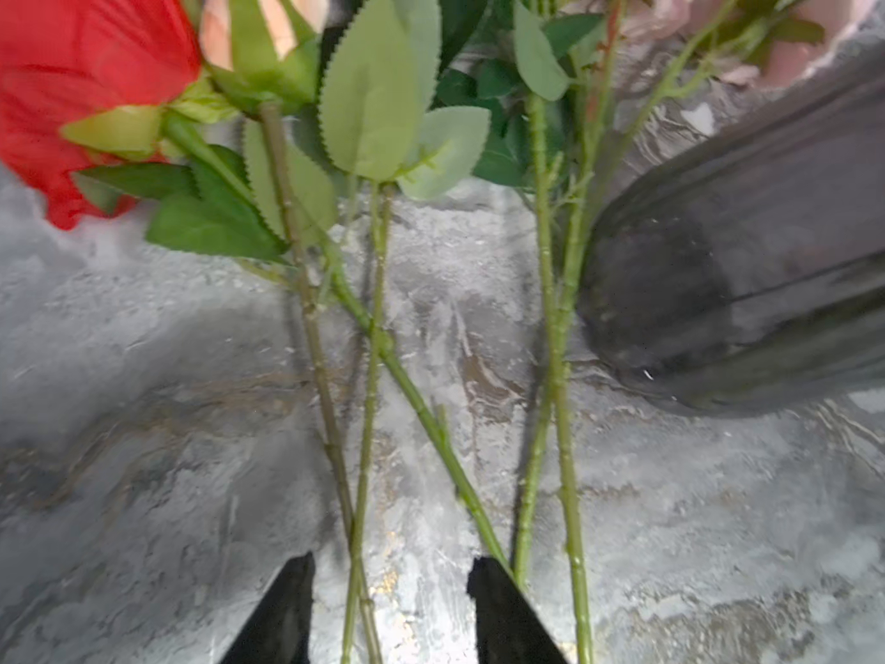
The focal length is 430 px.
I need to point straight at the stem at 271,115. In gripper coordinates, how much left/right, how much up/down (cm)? 4.0 cm left and 9.1 cm up
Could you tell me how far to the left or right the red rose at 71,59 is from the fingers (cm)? 8.6 cm left
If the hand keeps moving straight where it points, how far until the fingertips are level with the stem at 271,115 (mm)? 105 mm
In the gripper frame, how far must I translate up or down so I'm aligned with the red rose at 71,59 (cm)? 10.4 cm up
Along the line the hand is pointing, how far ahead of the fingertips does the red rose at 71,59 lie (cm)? 7.7 cm
